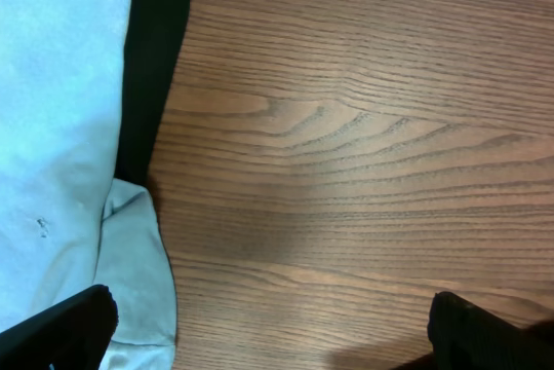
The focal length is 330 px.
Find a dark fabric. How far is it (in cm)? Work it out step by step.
Position in the image: (159, 15)
Endpoints: (123, 86), (168, 93)
Size in the image = sqrt((168 - 123)^2 + (93 - 86)^2) = 46 px
True size ≈ 2.9 cm
Depth = focal length * true size / size in the image = 330 * 2.9 / 46 = 20.8 cm
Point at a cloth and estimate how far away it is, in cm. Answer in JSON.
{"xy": [51, 226], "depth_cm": 21.9}
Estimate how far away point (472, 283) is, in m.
0.259
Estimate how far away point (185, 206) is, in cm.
25.0
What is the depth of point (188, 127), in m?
0.241
